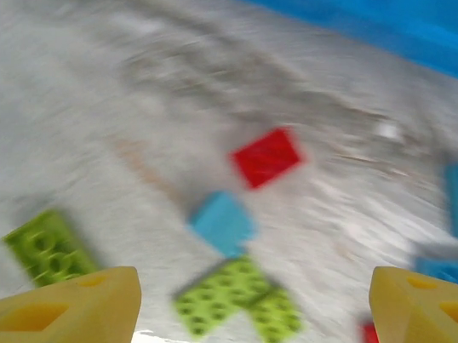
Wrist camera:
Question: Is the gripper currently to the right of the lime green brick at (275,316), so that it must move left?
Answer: No

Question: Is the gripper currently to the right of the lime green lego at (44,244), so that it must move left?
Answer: Yes

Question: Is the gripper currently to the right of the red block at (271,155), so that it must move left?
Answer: No

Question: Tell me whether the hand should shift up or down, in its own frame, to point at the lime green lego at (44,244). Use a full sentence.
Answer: For pointing at the lime green lego at (44,244), the required vertical shift in the end effector's frame is down.

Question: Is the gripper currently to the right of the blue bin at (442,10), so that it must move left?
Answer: No

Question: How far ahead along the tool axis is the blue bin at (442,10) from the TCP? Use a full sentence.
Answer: Along the tool axis, the blue bin at (442,10) sits beyond the tool tip by 0.282 metres.

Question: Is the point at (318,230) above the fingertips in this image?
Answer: Yes.

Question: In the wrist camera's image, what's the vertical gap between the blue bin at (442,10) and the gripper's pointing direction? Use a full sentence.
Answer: The gripper's vertical error to the blue bin at (442,10), expressed in its own frame, is 0.064 metres up.

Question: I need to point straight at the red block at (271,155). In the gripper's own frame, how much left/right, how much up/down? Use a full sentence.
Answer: In gripper coordinates, pointing the fingers straight at the red block at (271,155) calls for a shift of 0.013 metres right and 0.030 metres down.

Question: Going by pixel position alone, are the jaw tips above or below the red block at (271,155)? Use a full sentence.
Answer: The jaw tips appear below the red block at (271,155) in the 2D image.

